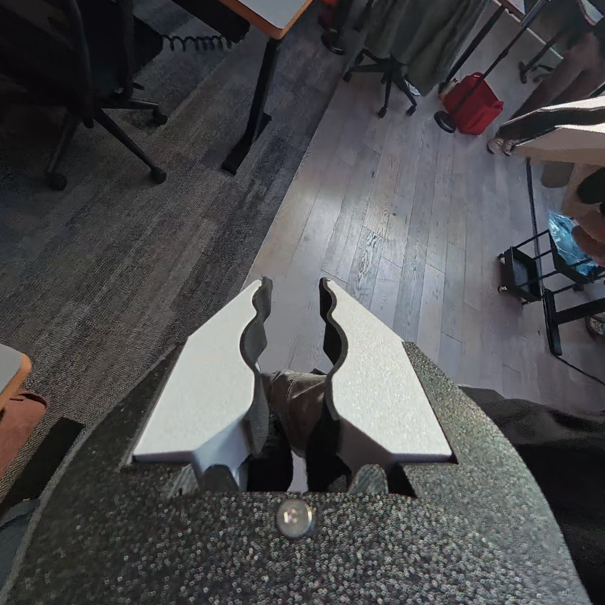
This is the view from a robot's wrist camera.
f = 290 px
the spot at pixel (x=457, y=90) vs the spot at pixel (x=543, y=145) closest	the spot at pixel (x=543, y=145)
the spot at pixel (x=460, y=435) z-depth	3 in
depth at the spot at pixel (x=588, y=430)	9 in
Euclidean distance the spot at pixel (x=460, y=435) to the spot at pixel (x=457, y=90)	145 in
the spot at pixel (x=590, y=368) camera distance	88 in
